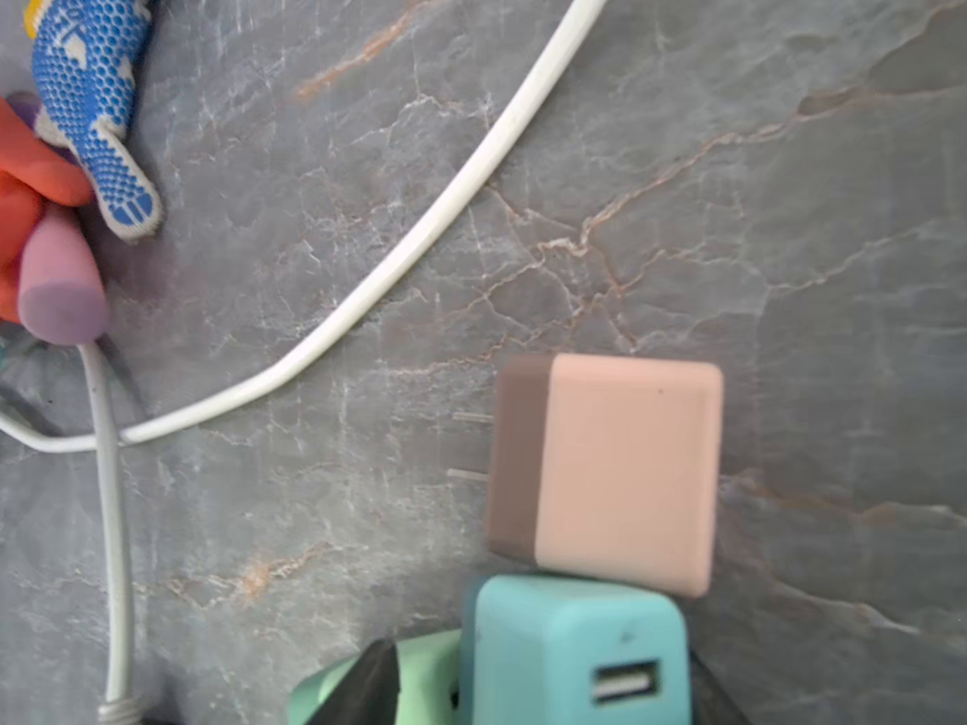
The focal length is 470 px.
Nudging the blue glove at (91, 31) sideways with fingers on its right side in the camera's view: away from the gripper or toward the gripper?
Answer: away from the gripper
In which direction, left or right, would the blue glove at (91, 31) travel across the frame if it were brought toward the middle?
Answer: right
